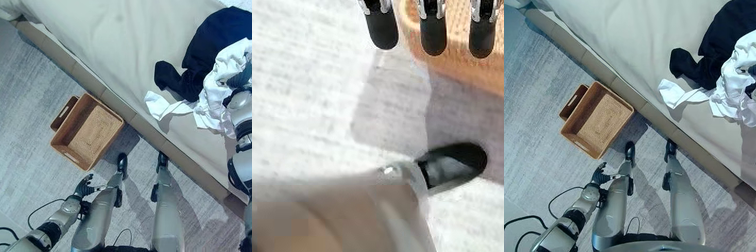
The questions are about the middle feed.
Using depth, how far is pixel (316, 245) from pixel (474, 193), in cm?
42.8 centimeters
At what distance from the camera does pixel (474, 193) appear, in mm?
524 millimeters
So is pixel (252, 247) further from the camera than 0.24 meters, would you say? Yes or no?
no
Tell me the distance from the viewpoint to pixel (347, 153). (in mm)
574 millimeters
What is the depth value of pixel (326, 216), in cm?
16.4 centimeters
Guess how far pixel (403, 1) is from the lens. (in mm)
357 millimeters
